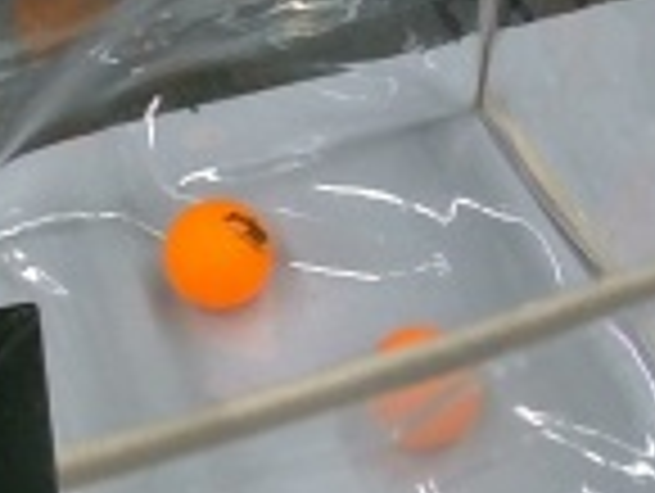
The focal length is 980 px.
**Which is nearer to us in this shot, the spot at (354, 192) or the spot at (223, 436)?**
Looks like the spot at (223, 436).

**Does the spot at (83, 468) or the spot at (291, 350) sit farther from the camera?**
The spot at (291, 350), I'd say.

**Find the distance between the spot at (372, 187) and the camera. [cm]**
Looks like 40.9 centimetres.

**In three-dimensional space, how far apart are the spot at (223, 436) and the spot at (128, 359), in cm?**
They're about 24.4 centimetres apart.

**What's the camera's distance to the spot at (128, 359), in cm?**
36.7 centimetres or so.

**How far away does the spot at (83, 65) sit from the point where this was shot, in cm?**
Its depth is about 33.5 centimetres.

**How far do you reckon the spot at (83, 65) is from the spot at (83, 468), in cm?**
It's about 23.2 centimetres.

